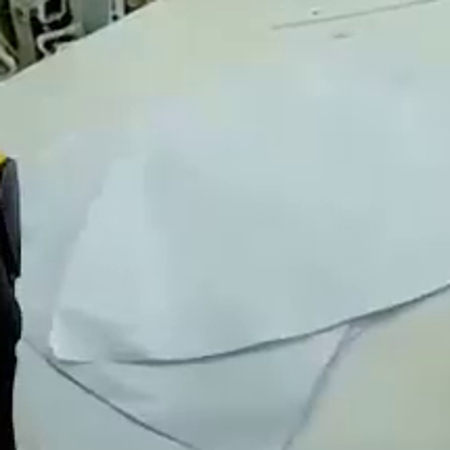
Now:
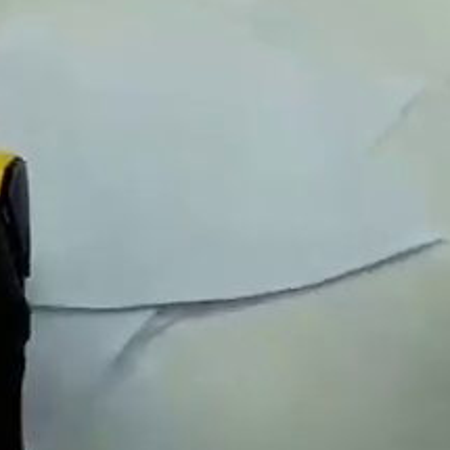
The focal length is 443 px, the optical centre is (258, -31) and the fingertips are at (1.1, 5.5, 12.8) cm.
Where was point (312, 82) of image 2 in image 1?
[423, 112]
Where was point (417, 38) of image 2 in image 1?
out of view
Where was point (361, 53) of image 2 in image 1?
out of view
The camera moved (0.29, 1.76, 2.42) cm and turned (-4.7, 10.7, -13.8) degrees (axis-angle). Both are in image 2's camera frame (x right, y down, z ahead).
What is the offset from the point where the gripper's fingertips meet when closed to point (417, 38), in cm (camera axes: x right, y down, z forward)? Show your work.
Same point in image 1: out of view, so can't triangulate
Depth by eye: about 28.5 cm
Right of the camera: about 10.8 cm
Down from the camera: about 4.7 cm
Offset = (right, down, depth) - fingertips = (10.8, 4.7, 28.5) - (1.1, 5.5, 12.8) = (9.7, -0.8, 15.7) cm
If I closed now, would that point be between the fingertips? no
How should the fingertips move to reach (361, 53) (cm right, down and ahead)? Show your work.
Same point in image 1: out of view, so can't triangulate
Depth by eye: about 26.5 cm
Right of the camera: about 6.3 cm
Down from the camera: about 5.2 cm
Offset = (right, down, depth) - fingertips = (6.3, 5.2, 26.5) - (1.1, 5.5, 12.8) = (5.2, -0.3, 13.7) cm
If I closed now, would that point be between the fingertips? no
